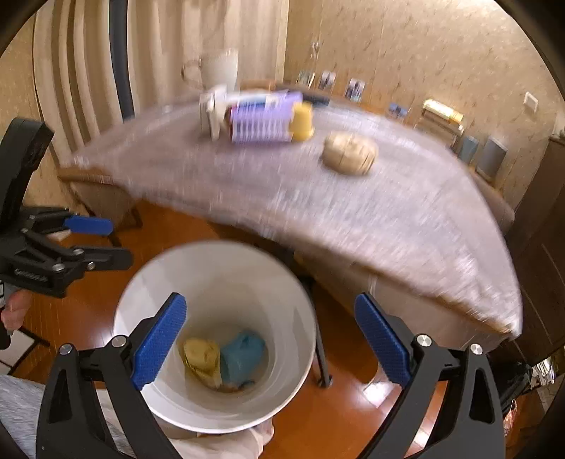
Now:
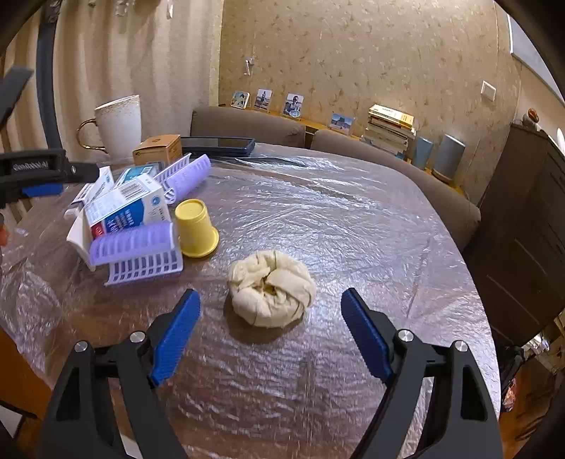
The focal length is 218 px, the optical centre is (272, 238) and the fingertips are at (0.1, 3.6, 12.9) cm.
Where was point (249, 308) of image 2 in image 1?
[338, 152]
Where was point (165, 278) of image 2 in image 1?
[278, 143]
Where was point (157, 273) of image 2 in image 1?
[274, 139]
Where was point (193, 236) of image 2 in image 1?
[301, 122]
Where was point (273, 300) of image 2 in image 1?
[353, 150]
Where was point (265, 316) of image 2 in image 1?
[347, 157]
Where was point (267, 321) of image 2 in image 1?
[348, 161]
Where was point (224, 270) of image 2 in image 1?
[318, 145]
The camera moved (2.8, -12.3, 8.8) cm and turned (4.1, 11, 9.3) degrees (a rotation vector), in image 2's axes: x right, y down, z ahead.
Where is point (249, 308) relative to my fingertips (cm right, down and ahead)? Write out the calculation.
In image 1: (338, 152)
Lens distortion: too large to triangulate
Estimated depth ≈ 12.9 cm
Right of the camera ≈ -1.4 cm
Down from the camera ≈ 4.3 cm
Offset = (right, down, depth) - fingertips = (-1.4, 4.3, 12.9) - (0.1, 3.6, 12.9) = (-1.5, 0.7, 0.0) cm
Between the fingers? yes
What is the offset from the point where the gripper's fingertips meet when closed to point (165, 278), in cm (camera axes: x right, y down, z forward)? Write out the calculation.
In image 1: (278, 143)
Lens distortion: too large to triangulate
Estimated depth ≈ 15.8 cm
Right of the camera ≈ -8.6 cm
Down from the camera ≈ 3.3 cm
Offset = (right, down, depth) - fingertips = (-8.6, 3.3, 15.8) - (0.1, 3.6, 12.9) = (-8.7, -0.3, 2.9) cm
Between the fingers? no
